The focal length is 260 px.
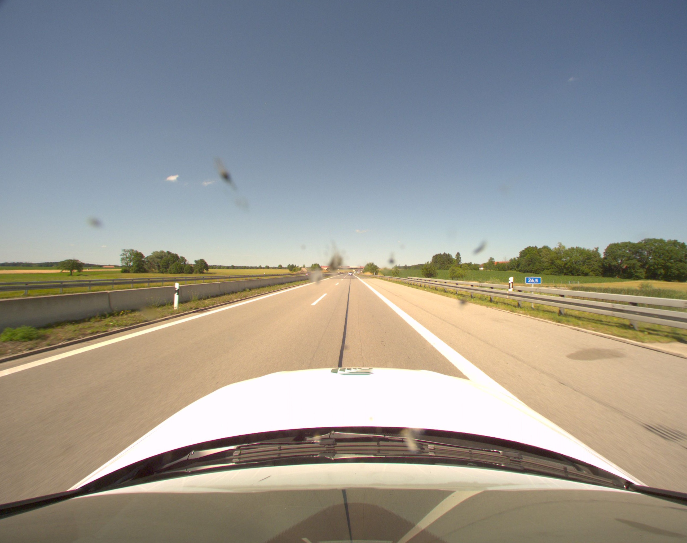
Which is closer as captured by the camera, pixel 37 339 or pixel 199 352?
pixel 199 352

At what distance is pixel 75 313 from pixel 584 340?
12.9m

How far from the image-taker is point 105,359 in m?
4.64

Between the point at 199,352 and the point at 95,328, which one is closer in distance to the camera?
the point at 199,352

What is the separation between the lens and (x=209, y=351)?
16.4 feet

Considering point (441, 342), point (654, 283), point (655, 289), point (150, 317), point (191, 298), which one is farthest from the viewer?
point (654, 283)

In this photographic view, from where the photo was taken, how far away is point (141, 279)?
25.8 meters

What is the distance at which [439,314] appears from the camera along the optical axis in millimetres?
8780

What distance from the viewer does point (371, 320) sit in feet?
25.7

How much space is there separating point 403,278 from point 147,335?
89.6 feet

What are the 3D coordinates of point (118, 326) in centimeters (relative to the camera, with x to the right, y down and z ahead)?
(-653, 158, 729)

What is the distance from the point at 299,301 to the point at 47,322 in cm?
836

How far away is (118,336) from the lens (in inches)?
247

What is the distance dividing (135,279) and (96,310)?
21777 mm

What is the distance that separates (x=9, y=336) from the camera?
543 centimetres

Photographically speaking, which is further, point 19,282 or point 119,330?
point 19,282

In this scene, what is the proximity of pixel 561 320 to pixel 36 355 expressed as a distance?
39.5ft

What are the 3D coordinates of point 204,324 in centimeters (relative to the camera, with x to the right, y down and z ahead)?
(-427, 160, 762)

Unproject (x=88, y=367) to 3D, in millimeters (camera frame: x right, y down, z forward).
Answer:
(-4286, 1585, 4233)

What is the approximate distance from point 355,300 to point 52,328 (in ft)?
34.0

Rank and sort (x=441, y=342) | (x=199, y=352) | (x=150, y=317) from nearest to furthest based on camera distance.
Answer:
(x=199, y=352) < (x=441, y=342) < (x=150, y=317)

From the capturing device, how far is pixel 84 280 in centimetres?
2031

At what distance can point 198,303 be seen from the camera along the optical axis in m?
11.8
